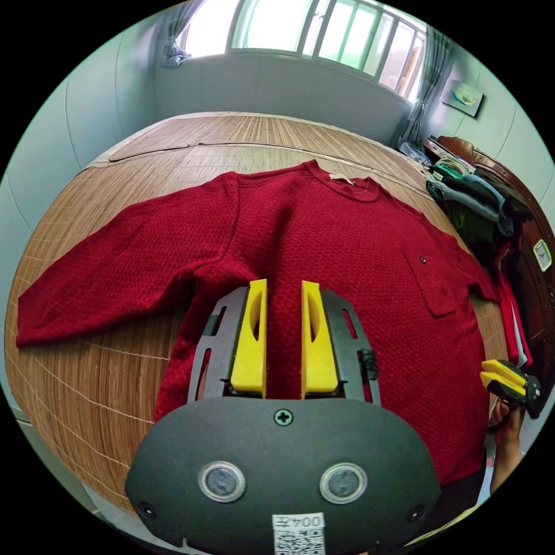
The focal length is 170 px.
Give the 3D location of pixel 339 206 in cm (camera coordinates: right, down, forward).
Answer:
(10.9, -12.7, 27.6)

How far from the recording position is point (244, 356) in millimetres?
71

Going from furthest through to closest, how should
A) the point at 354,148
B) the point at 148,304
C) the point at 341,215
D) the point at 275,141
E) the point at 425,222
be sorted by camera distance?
the point at 354,148 → the point at 275,141 → the point at 425,222 → the point at 341,215 → the point at 148,304

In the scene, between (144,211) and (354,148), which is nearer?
(144,211)

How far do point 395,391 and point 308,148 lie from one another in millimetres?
631

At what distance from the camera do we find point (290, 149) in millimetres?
424

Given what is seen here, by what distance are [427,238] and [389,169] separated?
0.453 m

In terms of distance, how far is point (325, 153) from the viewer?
461 millimetres

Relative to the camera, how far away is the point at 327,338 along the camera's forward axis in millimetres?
79

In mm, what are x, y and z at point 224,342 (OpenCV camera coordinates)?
(-26, 31, 77)

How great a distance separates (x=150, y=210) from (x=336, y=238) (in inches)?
11.52

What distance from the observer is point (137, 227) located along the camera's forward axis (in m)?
0.194

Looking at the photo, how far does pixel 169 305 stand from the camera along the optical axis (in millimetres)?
158

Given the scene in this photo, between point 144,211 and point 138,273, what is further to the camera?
point 144,211

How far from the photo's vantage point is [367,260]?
224 millimetres

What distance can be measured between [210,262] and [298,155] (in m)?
0.414

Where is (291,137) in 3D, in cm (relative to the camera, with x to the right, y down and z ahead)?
(4.6, -52.3, 51.0)

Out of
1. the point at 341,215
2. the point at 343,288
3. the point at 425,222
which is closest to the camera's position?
the point at 343,288

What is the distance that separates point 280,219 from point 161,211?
0.606 ft

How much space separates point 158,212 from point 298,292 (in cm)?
23.9

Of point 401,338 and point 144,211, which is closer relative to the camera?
point 401,338

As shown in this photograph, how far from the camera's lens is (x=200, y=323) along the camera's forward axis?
14.3cm

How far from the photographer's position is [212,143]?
40.2cm
